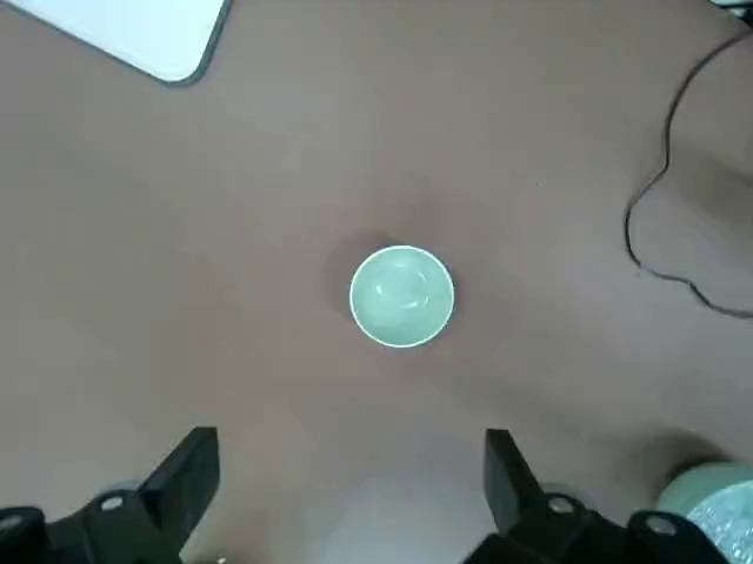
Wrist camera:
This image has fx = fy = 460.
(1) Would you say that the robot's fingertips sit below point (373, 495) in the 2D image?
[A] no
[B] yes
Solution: A
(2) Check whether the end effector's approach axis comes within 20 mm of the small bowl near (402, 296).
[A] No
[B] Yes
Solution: A
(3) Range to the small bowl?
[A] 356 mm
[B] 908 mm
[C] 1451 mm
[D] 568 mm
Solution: D
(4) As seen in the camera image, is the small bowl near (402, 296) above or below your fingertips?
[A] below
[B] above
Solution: B
